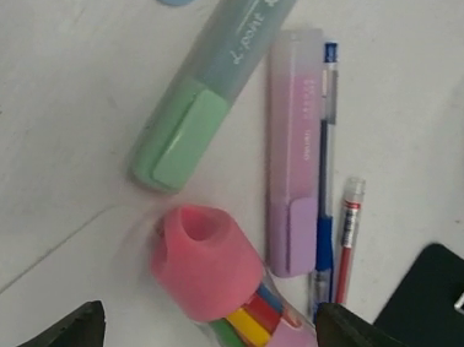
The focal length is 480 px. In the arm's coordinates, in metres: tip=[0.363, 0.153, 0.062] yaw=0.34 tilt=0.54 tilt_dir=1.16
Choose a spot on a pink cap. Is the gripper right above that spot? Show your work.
Pink cap: pixel (206, 264)
Going straight down, the gripper lands at: (157, 241)
Error right in the picture ~ 0.016 m
Error up in the picture ~ -0.007 m
Picture right, in the arm's axes = (cos(yaw), sin(yaw)) = (cos(0.34), sin(0.34)) = (0.943, 0.333)
Picture up, in the arm's axes = (-sin(yaw), cos(yaw)) = (-0.333, 0.943)
Move = error right * picture right + error up * picture up = 0.016 * (0.943, 0.333) + (-0.007) * (-0.333, 0.943) = (0.017, -0.001) m
Goal = tip + move = (0.363, 0.153) + (0.017, -0.001) = (0.380, 0.152) m
Distance to move = sqrt(0.017**2 + (-0.001)**2) = 0.017 m
Lined up (within 0.02 m)? 0.017 < 0.02, so yes
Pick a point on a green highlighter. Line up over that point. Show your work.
Green highlighter: pixel (239, 32)
Going straight down, the gripper lands at: (157, 241)
Error right in the picture ~ 0.042 m
Error up in the picture ~ 0.076 m
Picture right, in the arm's axes = (cos(yaw), sin(yaw)) = (cos(0.34), sin(0.34)) = (0.943, 0.333)
Picture up, in the arm's axes = (-sin(yaw), cos(yaw)) = (-0.333, 0.943)
Move = error right * picture right + error up * picture up = 0.042 * (0.943, 0.333) + 0.076 * (-0.333, 0.943) = (0.014, 0.086) m
Goal = tip + move = (0.363, 0.153) + (0.014, 0.086) = (0.377, 0.239) m
Distance to move = sqrt(0.014**2 + 0.086**2) = 0.087 m
Lined up already (within 0.02 m)? 0.087 >= 0.02, so no
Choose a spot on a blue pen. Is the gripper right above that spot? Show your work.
Blue pen: pixel (324, 251)
Going straight down, the gripper lands at: (157, 241)
Error right in the picture ~ 0.095 m
Error up in the picture ~ -0.032 m
Picture right, in the arm's axes = (cos(yaw), sin(yaw)) = (cos(0.34), sin(0.34)) = (0.943, 0.333)
Picture up, in the arm's axes = (-sin(yaw), cos(yaw)) = (-0.333, 0.943)
Move = error right * picture right + error up * picture up = 0.095 * (0.943, 0.333) + (-0.032) * (-0.333, 0.943) = (0.100, 0.001) m
Goal = tip + move = (0.363, 0.153) + (0.100, 0.001) = (0.463, 0.154) m
Distance to move = sqrt(0.100**2 + 0.001**2) = 0.100 m
Lined up (within 0.02 m)? 0.100 >= 0.02, so no
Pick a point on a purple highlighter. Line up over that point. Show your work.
Purple highlighter: pixel (297, 50)
Going straight down, the gripper lands at: (157, 241)
Error right in the picture ~ 0.070 m
Error up in the picture ~ 0.069 m
Picture right, in the arm's axes = (cos(yaw), sin(yaw)) = (cos(0.34), sin(0.34)) = (0.943, 0.333)
Picture up, in the arm's axes = (-sin(yaw), cos(yaw)) = (-0.333, 0.943)
Move = error right * picture right + error up * picture up = 0.070 * (0.943, 0.333) + 0.069 * (-0.333, 0.943) = (0.043, 0.088) m
Goal = tip + move = (0.363, 0.153) + (0.043, 0.088) = (0.406, 0.241) m
Distance to move = sqrt(0.043**2 + 0.088**2) = 0.098 m
Lined up already (within 0.02 m)? 0.098 >= 0.02, so no
